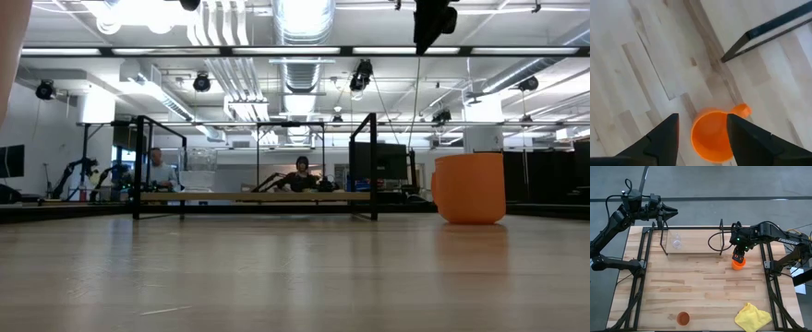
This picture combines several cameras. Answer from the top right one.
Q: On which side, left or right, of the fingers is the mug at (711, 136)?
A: right
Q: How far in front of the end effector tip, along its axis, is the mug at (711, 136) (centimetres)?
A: 21
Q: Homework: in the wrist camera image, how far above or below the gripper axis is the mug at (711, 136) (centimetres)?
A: 16 down
